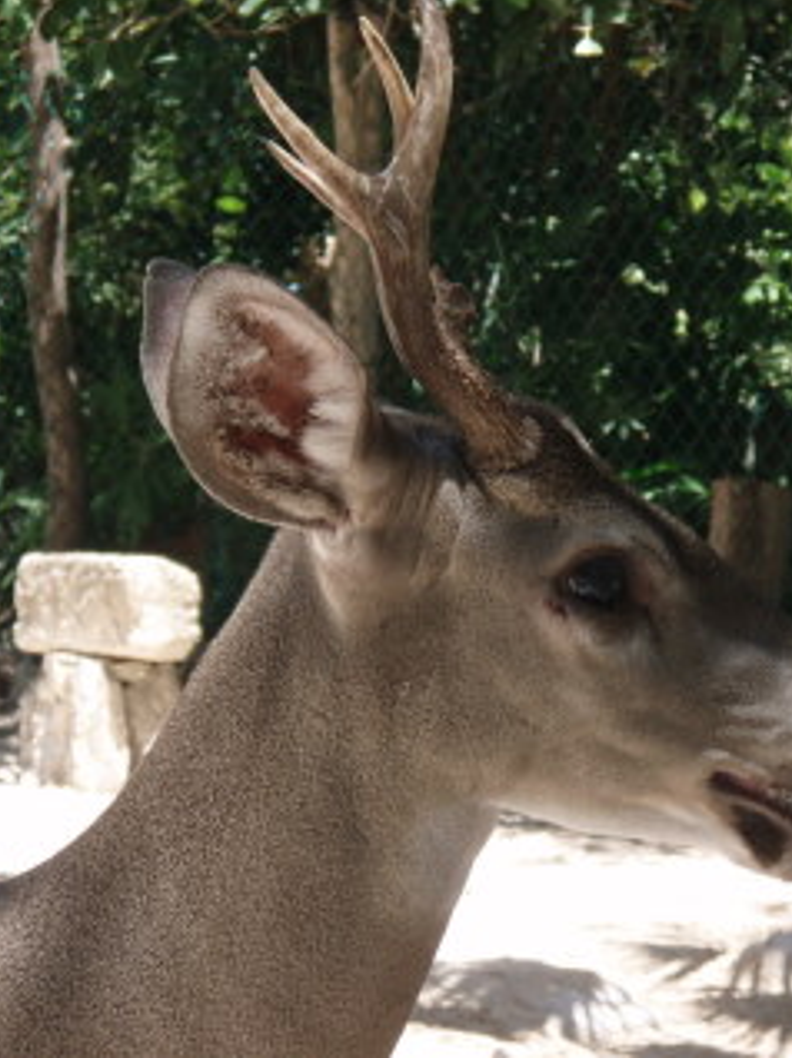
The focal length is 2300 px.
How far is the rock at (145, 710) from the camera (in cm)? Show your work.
Edge pixels: (113, 660), (138, 759)
Actual size ≈ 36.6 cm
Size in pixels = √((138 - 113)² + (759 - 660)²) = 102 px
Distance = focal length · actual size / size in pixels = 2300 · 36.6 / 102 = 825.3 cm
